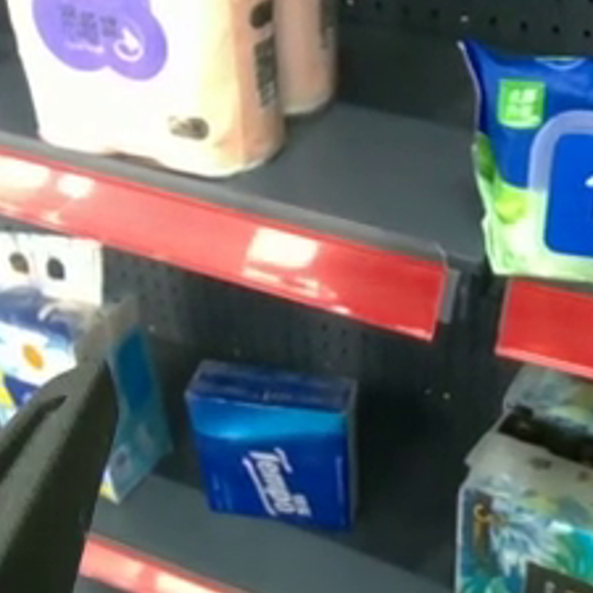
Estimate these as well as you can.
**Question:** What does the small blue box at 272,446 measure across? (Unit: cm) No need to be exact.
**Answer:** 14

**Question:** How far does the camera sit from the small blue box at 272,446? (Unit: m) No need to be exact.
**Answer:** 0.76

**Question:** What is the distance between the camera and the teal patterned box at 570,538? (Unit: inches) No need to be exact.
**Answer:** 23

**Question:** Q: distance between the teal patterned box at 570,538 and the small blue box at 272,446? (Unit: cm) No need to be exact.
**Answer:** 28

